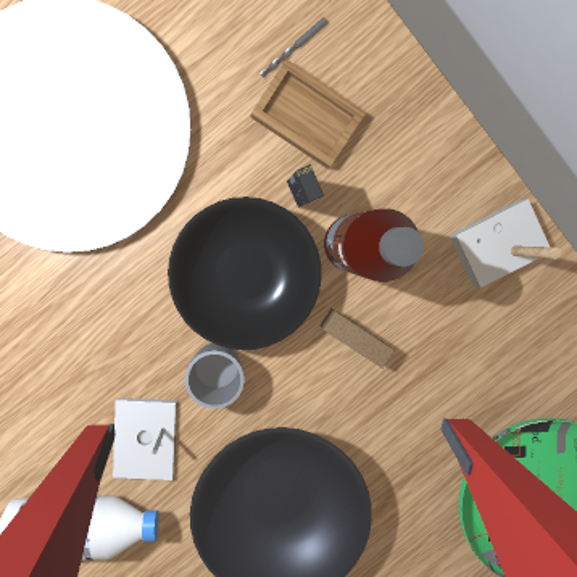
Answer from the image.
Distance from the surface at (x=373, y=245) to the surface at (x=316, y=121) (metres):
0.186 m
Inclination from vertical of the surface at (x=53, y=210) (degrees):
73°
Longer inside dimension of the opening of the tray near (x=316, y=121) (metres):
0.083 m
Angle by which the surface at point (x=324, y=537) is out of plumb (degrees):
50°
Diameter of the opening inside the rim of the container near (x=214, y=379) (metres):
0.053 m
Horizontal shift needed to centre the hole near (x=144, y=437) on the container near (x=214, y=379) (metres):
0.113 m
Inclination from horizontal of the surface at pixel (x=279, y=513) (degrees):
0°
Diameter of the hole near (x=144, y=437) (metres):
0.017 m
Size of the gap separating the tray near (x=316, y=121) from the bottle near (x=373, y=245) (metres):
0.054 m
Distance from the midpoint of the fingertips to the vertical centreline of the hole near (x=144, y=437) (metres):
0.208 m
